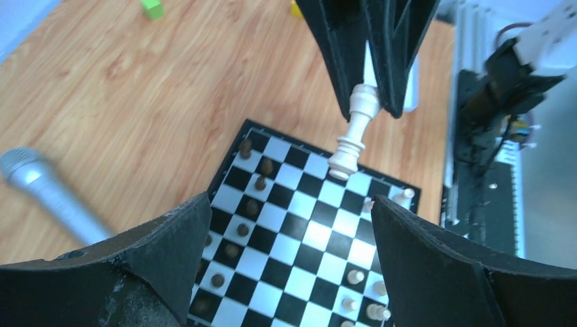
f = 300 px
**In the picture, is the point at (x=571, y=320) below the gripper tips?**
Yes.

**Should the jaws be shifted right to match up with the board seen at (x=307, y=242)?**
yes

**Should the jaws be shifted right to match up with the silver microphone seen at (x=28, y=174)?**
no

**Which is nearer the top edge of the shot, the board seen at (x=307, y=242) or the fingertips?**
The fingertips are closer to the top edge than the board seen at (x=307, y=242).

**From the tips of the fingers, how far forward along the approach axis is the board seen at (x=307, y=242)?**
84 mm along the approach axis.

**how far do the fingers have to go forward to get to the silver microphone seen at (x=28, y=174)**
128 mm along the approach axis.

